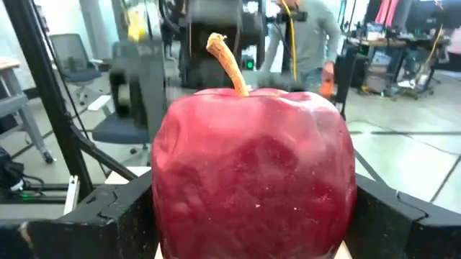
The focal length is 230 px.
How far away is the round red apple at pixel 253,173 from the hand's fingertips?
Around 4.3 centimeters to the round red apple at pixel 253,173.
